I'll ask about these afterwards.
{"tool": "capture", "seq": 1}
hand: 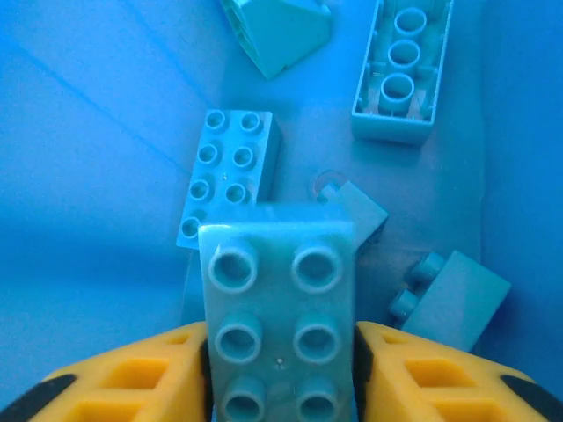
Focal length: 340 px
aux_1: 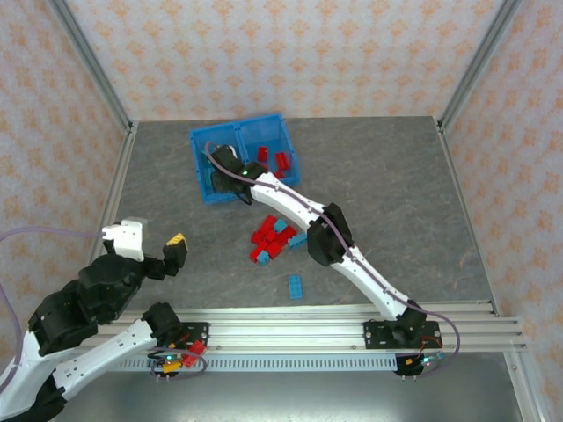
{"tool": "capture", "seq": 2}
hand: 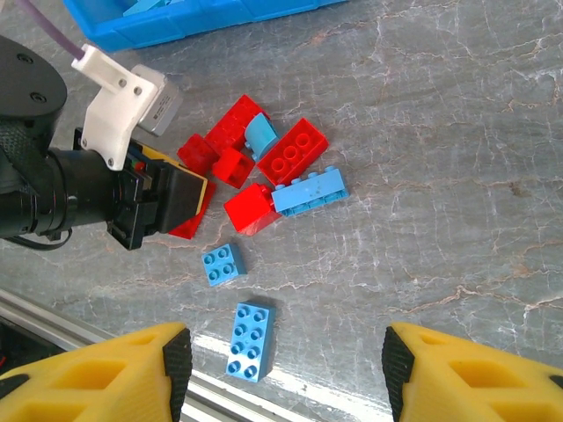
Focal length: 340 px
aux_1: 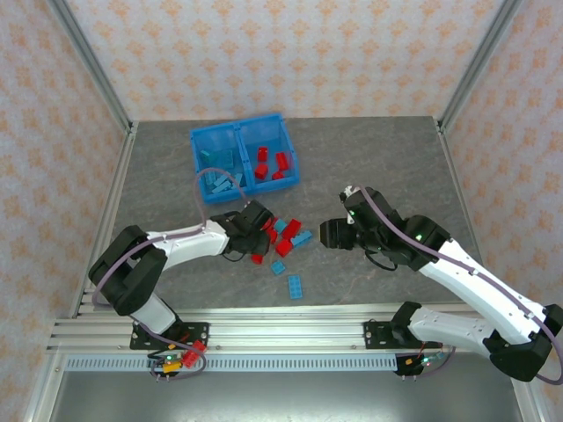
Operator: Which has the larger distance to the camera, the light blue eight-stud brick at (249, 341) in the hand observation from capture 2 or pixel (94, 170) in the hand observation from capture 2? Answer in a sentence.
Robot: The more distant is the light blue eight-stud brick at (249, 341) in the hand observation from capture 2.
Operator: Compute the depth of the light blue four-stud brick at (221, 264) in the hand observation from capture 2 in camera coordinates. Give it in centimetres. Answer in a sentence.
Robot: The camera is 32.6 cm from the light blue four-stud brick at (221, 264) in the hand observation from capture 2.
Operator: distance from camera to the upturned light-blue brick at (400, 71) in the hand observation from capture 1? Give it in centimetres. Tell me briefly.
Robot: Depth: 14.0 cm.
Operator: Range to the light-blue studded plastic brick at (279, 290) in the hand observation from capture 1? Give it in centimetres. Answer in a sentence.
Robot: I'd estimate 7.1 cm.
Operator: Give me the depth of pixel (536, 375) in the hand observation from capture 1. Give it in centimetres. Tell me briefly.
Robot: 9.6 cm, roughly.
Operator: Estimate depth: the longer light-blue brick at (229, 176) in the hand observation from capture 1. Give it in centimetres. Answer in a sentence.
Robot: It's 14.2 cm away.
